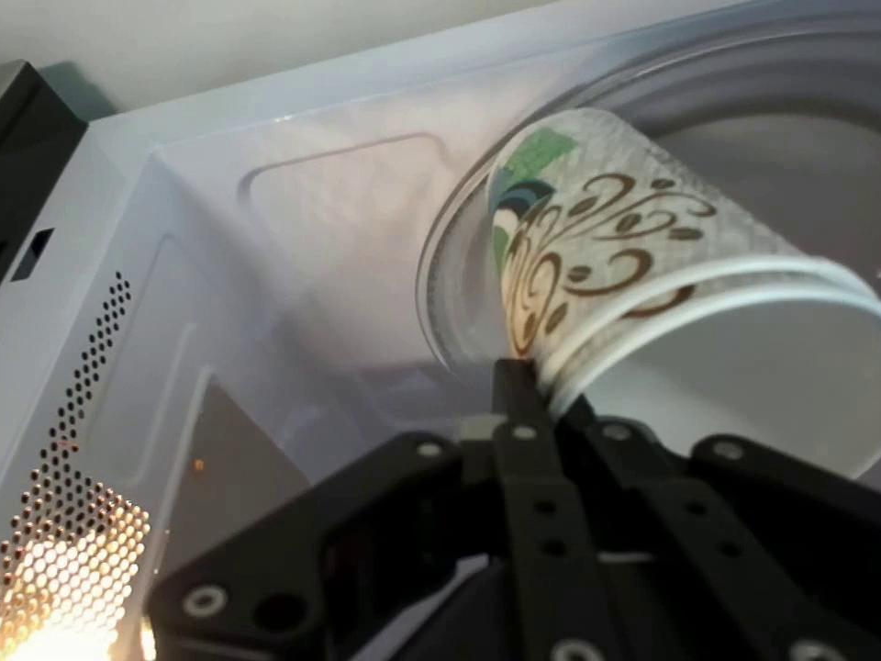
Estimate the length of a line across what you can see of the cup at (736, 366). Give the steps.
Real size ~ 12.4 cm
Edge pixels: (492, 205), (875, 458)
Apparent size = sqrt((875 - 492)**2 + (458 - 205)**2) = 459 px
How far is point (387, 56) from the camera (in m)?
0.267
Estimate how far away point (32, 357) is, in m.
0.216
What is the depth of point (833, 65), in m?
0.232
